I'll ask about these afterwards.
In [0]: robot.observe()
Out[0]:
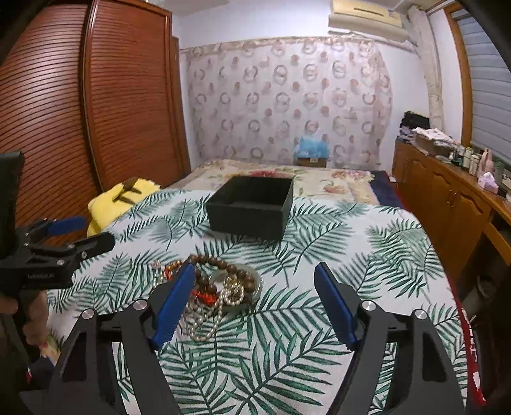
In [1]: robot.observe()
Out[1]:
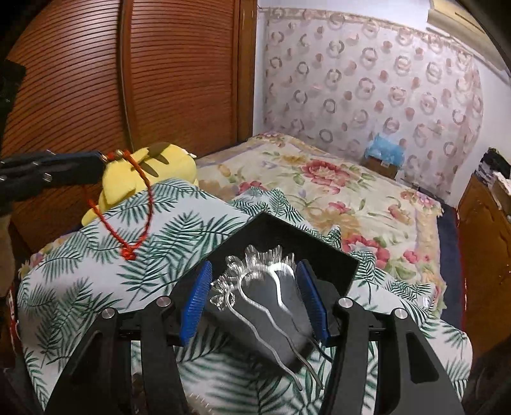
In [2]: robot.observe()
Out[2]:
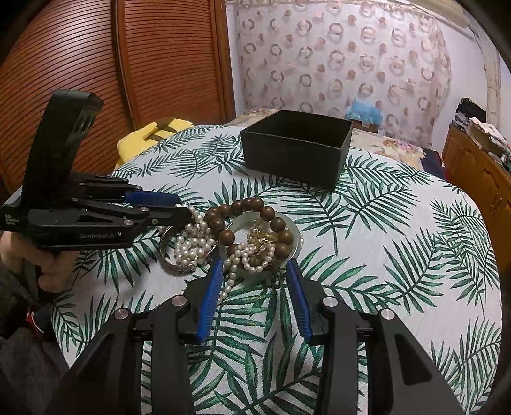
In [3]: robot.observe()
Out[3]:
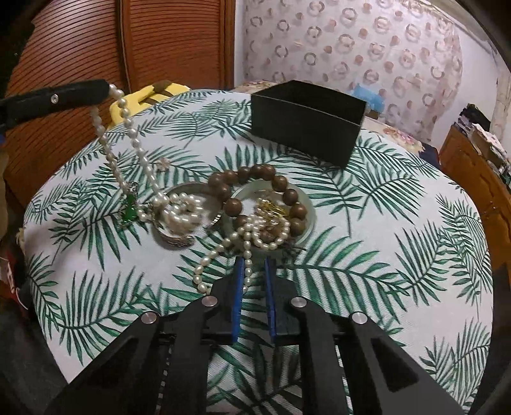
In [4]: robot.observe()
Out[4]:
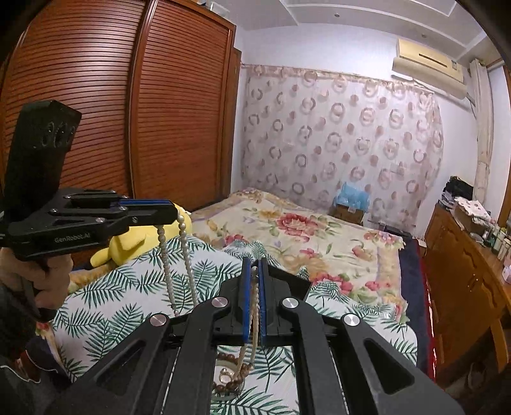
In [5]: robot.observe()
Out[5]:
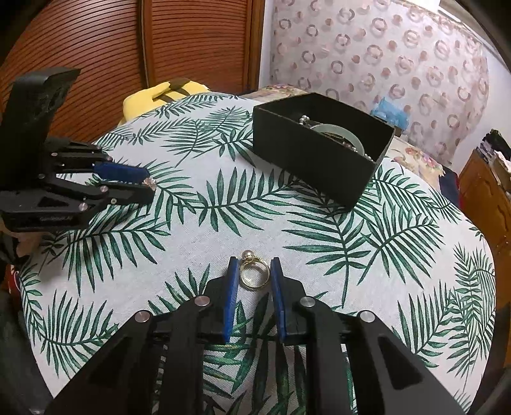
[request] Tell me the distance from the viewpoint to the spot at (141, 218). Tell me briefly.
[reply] Estimated at 15.5 centimetres.
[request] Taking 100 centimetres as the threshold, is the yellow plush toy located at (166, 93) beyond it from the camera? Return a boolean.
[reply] false
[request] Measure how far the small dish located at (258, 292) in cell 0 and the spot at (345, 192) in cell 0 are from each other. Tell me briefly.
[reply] approx 103.9 centimetres
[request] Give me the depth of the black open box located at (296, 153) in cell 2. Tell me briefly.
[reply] 21.2 centimetres or so.
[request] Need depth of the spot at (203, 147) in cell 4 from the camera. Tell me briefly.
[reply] I'd say 123.8 centimetres.
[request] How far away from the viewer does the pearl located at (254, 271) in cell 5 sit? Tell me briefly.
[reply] Its depth is about 13.0 centimetres.
